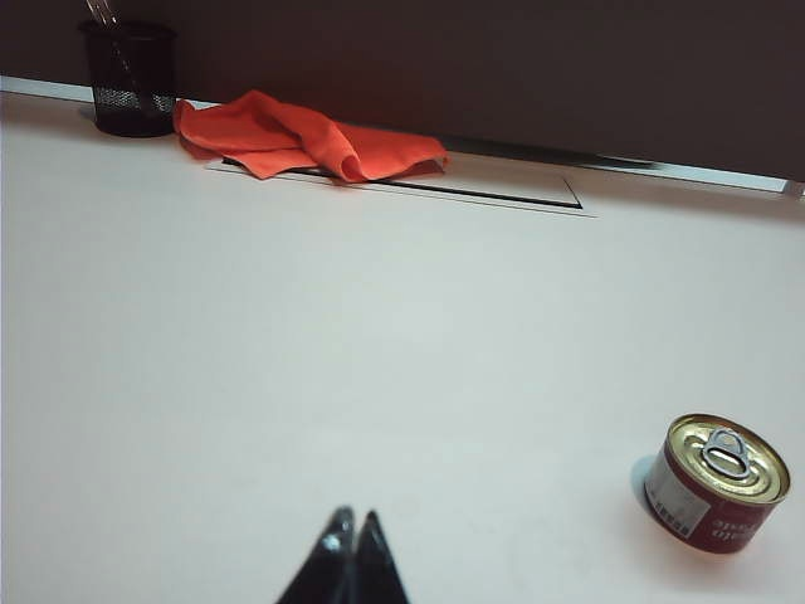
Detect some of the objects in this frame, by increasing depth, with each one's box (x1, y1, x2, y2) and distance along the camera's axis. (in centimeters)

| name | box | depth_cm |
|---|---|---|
| small tin can | [645, 414, 790, 554] | 24.9 |
| black mesh pen holder | [79, 21, 175, 137] | 58.2 |
| red cloth | [174, 91, 447, 182] | 61.9 |

